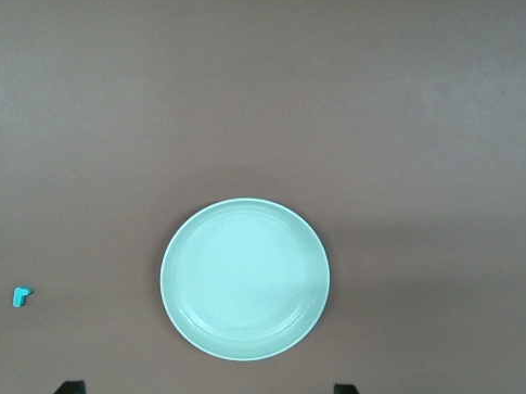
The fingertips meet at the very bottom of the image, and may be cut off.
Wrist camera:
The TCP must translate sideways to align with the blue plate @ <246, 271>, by 2.1 cm to the right.
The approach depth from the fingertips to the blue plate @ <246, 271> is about 34.2 cm.
